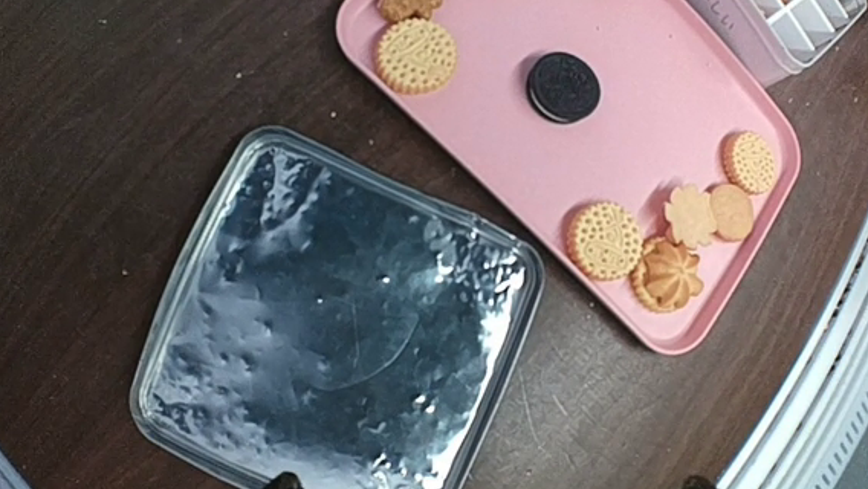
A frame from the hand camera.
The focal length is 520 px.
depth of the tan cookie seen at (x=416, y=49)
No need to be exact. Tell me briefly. It's 28 centimetres away.
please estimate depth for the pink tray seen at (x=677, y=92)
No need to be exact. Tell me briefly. It's roughly 34 centimetres from the lens.
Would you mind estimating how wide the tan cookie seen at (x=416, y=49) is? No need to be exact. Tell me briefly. That'd be about 5 centimetres.
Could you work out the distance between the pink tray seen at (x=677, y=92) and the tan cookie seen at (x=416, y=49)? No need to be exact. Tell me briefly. Approximately 19 centimetres.
